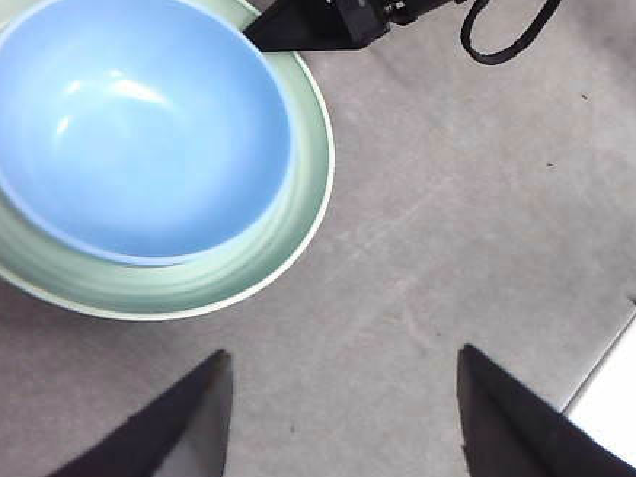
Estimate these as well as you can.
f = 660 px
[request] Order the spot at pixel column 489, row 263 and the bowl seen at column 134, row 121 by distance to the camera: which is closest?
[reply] The nearer one is the bowl seen at column 134, row 121.
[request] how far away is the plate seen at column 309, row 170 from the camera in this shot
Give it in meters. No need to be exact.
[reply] Depth: 0.36 meters.
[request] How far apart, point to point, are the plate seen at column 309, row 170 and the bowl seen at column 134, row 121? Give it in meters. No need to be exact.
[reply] It comes to 0.10 meters.
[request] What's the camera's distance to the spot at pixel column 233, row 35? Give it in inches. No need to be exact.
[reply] Approximately 13 inches.
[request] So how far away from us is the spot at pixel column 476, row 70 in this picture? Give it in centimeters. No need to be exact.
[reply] Estimated at 47 centimeters.
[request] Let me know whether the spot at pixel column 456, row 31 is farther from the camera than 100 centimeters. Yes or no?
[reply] no
